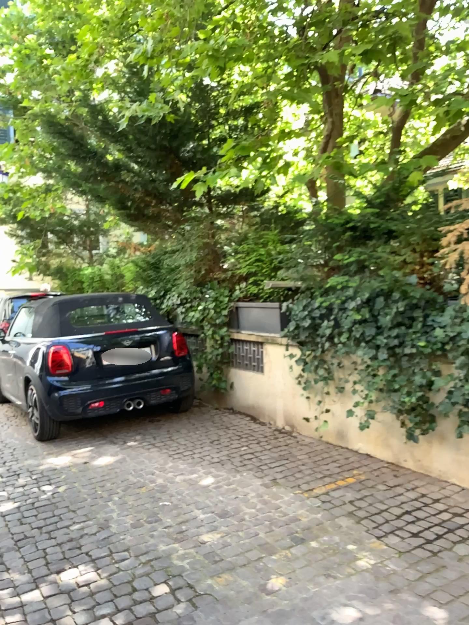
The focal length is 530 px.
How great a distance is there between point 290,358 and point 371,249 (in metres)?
1.21

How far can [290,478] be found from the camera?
379 cm

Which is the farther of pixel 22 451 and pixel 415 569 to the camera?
pixel 22 451

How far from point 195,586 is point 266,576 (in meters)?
0.34

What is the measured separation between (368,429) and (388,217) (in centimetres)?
170

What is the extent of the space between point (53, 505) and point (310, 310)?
2487 millimetres

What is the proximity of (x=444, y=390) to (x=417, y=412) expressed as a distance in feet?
0.93

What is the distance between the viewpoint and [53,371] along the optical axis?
195 inches

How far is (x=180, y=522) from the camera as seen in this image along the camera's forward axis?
10.4 feet

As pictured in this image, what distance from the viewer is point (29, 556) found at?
9.42 ft

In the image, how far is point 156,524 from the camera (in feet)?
10.4

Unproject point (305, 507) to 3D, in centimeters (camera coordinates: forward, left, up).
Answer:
(330, -44, -124)

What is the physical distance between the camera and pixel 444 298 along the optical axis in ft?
11.9

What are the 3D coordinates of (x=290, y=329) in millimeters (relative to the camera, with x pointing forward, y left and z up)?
(4652, -489, -168)

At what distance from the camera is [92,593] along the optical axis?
249 centimetres

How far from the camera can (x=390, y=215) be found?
403 cm

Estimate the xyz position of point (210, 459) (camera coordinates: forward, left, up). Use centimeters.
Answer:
(431, 21, -122)

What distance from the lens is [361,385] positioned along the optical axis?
4.17m

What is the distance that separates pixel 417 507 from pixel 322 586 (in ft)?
3.49
